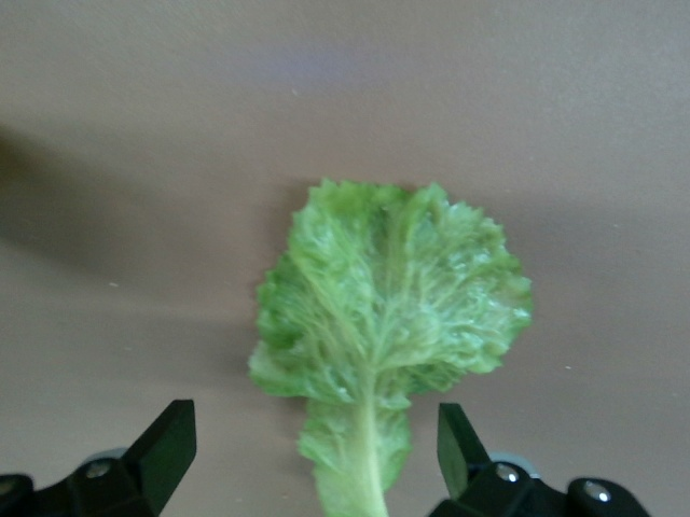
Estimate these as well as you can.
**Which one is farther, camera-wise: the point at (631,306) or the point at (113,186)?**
The point at (631,306) is further.

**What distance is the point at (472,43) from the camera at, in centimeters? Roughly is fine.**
Roughly 16 centimeters.

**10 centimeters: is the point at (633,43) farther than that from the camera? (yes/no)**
yes

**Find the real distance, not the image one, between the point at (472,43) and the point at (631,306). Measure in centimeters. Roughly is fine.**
It comes to 14 centimeters.

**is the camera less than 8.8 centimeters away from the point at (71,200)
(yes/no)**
no

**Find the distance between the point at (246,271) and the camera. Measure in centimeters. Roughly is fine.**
The depth is 19 centimeters.

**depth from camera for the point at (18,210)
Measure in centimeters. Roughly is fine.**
Approximately 17 centimeters.

